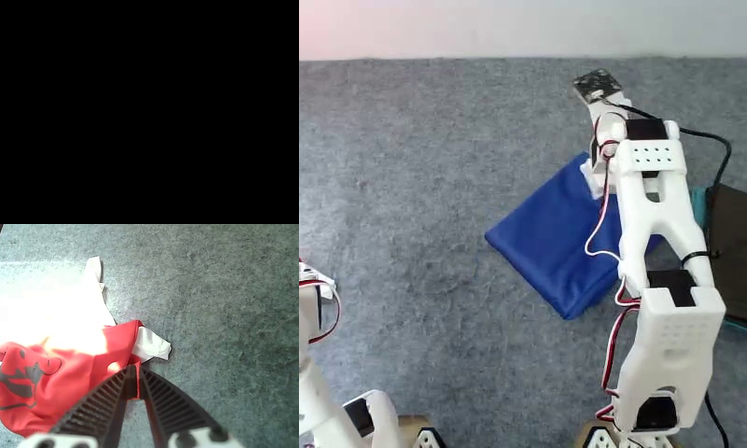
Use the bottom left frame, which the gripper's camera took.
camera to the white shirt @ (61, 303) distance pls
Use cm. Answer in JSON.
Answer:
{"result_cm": 34.7}
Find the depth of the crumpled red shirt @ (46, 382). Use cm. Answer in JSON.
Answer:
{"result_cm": 23.4}
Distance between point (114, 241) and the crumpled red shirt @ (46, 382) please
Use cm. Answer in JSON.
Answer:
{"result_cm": 24.5}
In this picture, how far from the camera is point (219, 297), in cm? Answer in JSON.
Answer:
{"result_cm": 27.9}
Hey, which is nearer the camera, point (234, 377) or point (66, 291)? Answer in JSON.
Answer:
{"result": "point (234, 377)"}
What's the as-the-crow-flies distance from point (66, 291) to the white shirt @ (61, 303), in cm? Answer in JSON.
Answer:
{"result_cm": 2.2}
